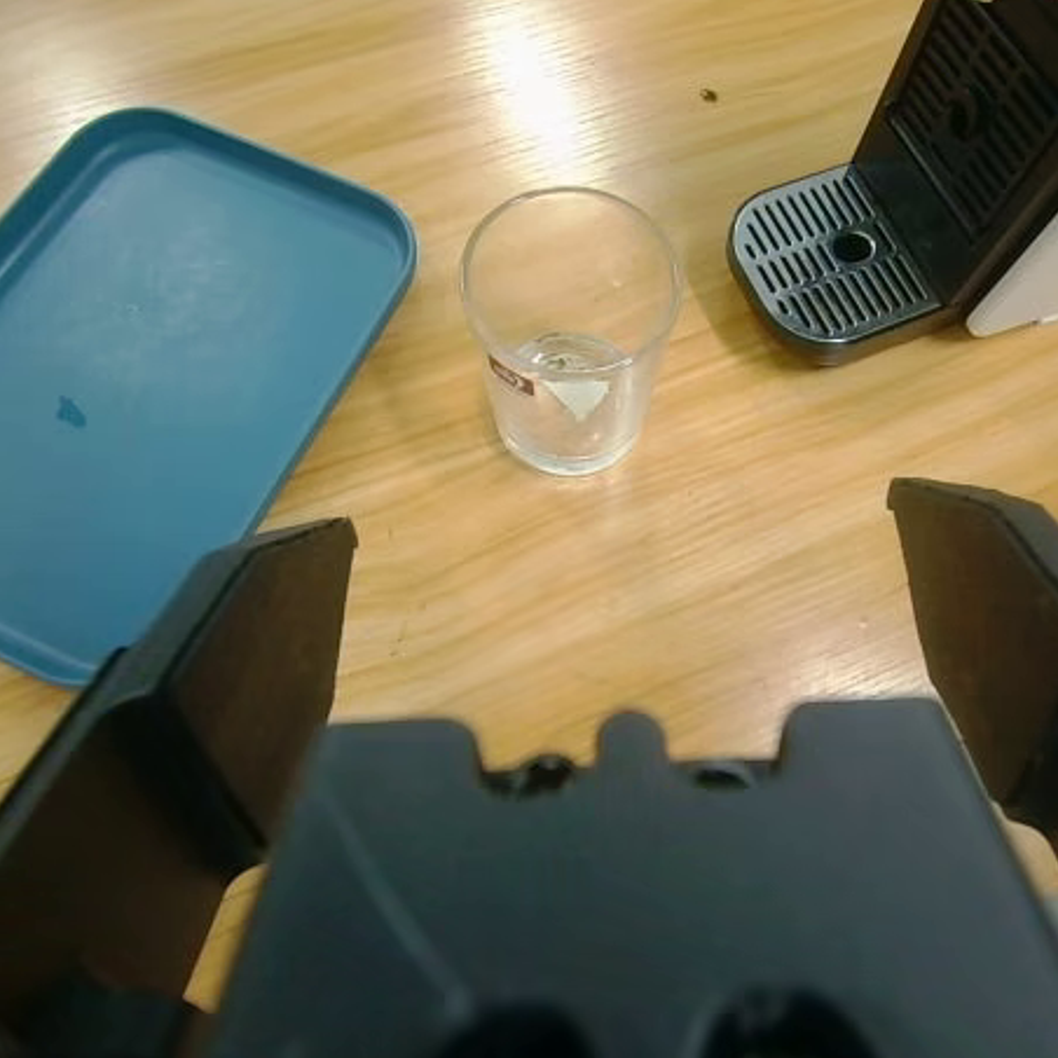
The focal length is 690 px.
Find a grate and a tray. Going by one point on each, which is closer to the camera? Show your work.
Grate: pixel (977, 115), depth: about 25.0 cm
Tray: pixel (97, 408), depth: about 28.4 cm
Depths: 25.0 < 28.4
Answer: grate
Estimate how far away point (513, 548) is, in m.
0.283
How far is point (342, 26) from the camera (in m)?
0.354
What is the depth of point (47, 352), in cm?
28.9
